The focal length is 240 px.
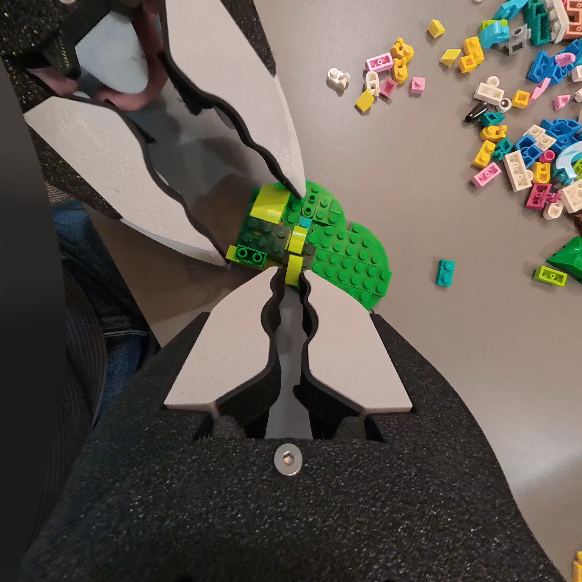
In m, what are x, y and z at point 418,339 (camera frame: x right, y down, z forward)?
(0.081, 0.031, 0.154)

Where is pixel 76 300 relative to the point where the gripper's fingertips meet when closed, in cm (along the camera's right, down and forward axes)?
(-19.6, 1.9, 8.0)

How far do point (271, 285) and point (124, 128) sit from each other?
0.082 metres

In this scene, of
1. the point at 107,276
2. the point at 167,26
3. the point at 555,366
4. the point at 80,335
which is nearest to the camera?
the point at 167,26

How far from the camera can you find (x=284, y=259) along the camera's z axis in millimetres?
141

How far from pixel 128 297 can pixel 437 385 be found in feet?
1.004

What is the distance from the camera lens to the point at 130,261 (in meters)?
0.155

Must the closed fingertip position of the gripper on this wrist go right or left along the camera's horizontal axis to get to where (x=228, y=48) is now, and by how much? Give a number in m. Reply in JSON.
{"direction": "left", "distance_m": 0.024}

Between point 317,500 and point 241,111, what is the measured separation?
132 millimetres

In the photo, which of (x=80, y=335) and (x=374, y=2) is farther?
(x=80, y=335)

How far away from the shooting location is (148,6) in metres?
0.095

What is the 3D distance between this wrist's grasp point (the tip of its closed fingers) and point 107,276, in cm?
23.9

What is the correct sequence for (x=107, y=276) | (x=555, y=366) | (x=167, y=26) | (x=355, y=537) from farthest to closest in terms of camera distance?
(x=107, y=276) → (x=555, y=366) → (x=167, y=26) → (x=355, y=537)

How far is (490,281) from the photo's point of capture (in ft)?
0.511

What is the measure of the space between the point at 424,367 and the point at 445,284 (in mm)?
100

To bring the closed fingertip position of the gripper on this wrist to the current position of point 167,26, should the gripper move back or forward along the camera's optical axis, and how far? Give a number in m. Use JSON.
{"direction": "back", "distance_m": 0.059}

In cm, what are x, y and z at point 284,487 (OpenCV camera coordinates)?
(-0.1, 3.7, 4.5)

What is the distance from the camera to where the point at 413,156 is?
0.159 m

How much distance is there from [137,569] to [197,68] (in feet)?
0.453

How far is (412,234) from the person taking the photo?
0.157 metres

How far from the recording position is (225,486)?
45mm

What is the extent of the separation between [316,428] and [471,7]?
0.294 meters

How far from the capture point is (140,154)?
98 millimetres

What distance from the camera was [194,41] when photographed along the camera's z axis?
8.8 cm

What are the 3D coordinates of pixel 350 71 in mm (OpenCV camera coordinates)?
(39, -146, 162)

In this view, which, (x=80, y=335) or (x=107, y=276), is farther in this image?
(x=107, y=276)

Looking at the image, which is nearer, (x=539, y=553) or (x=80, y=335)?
(x=539, y=553)
